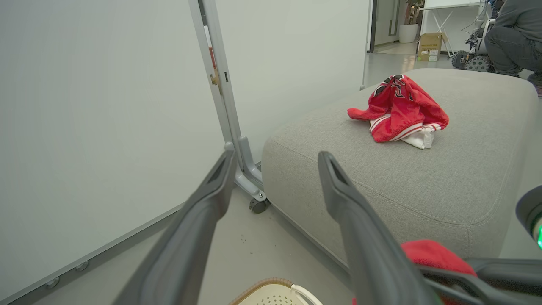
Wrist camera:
From the camera's point of view, how much farther is the point at <143, 194> than the seat at <424, 182> (millimeters)? Approx. 315 mm
Find the distance between the seat at <424, 182> and the cardboard box at <430, 44>. (in millimeters) Approx. 3282 mm
Next: the cardboard box at <430, 44> or the point at <342, 107>, which is closer to the camera? The point at <342, 107>
So how far away from us is the point at <90, 56> in this picture (millimeters)? Approx. 493 mm
What's the distance between the point at <90, 56> and the point at <143, 194> (millimeters)? Approx. 422 mm
Give me the range from the camera to the point at <47, 38>. (in millimeters) Approx. 433 mm
